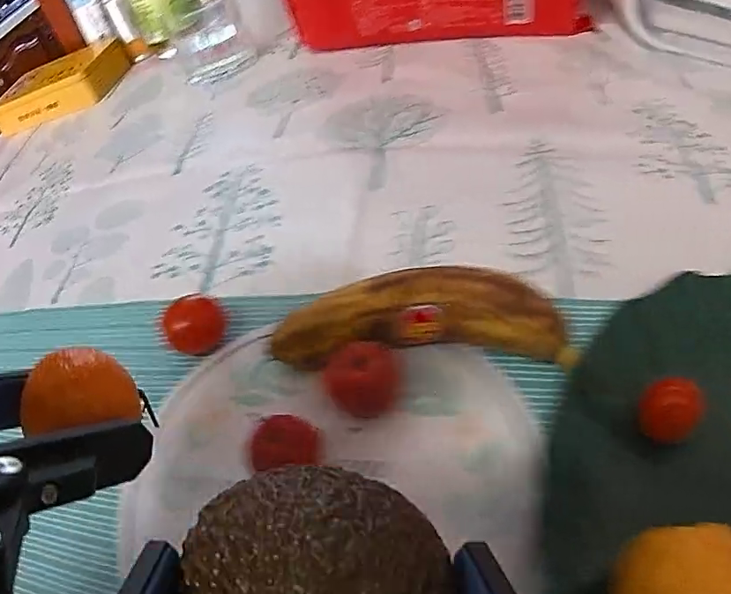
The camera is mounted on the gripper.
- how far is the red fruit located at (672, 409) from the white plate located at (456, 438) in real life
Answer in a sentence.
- The direct distance between the white plate located at (456, 438) and the red fruit located at (672, 409) works out to 9.8 centimeters.
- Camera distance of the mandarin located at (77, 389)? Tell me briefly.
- The mandarin located at (77, 389) sits 13.2 centimeters from the camera.
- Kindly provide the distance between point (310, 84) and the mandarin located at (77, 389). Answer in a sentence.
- The estimated distance from the mandarin located at (77, 389) to point (310, 84) is 40.3 centimeters.
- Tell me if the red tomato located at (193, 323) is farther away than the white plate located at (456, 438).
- yep
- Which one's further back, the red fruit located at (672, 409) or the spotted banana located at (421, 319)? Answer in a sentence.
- For the red fruit located at (672, 409) versus the spotted banana located at (421, 319), the deeper object is the spotted banana.
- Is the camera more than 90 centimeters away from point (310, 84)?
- nope
